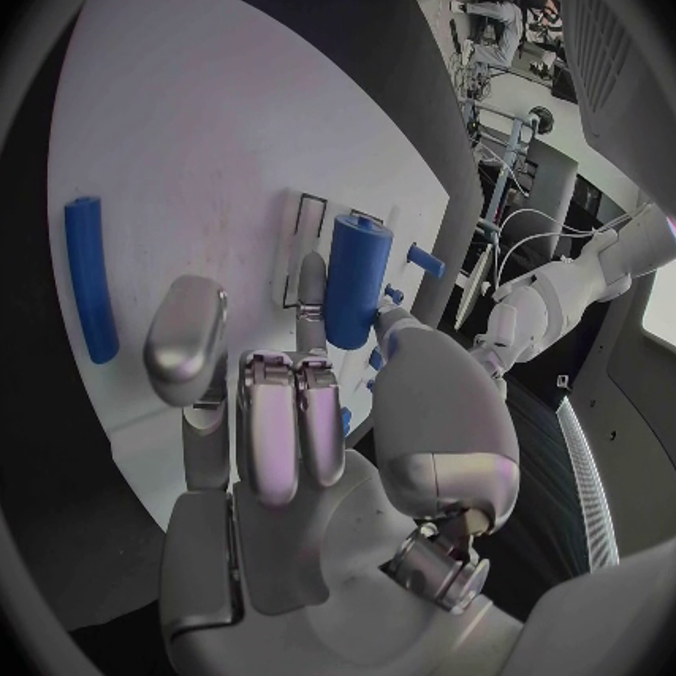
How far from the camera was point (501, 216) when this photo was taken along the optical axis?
1057mm

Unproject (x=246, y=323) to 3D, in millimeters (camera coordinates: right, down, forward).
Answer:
(-57, -7, 126)

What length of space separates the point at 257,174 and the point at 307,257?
0.046 meters

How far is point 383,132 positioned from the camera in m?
0.130

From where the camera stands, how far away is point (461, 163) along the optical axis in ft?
0.868

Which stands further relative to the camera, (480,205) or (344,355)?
(480,205)

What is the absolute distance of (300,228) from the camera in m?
0.110

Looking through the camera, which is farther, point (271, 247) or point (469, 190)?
point (469, 190)

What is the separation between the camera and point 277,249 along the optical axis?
0.118m

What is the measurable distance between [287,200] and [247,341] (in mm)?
75

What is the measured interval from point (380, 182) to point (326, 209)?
7.0 cm

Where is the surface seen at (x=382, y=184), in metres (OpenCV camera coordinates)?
(0.036, -0.101, 0.155)

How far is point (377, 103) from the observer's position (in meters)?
0.114

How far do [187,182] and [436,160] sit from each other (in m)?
0.257

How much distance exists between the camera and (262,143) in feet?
0.269

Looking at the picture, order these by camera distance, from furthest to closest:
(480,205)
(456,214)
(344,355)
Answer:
(480,205)
(456,214)
(344,355)

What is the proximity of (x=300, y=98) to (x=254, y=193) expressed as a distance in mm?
48

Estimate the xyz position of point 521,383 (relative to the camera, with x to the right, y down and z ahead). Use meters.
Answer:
(2.086, 0.437, 1.864)

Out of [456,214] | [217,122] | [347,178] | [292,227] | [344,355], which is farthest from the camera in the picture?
[456,214]

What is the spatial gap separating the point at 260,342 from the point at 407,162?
0.181 meters

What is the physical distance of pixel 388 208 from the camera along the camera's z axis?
0.175 m

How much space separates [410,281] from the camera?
11.03 inches
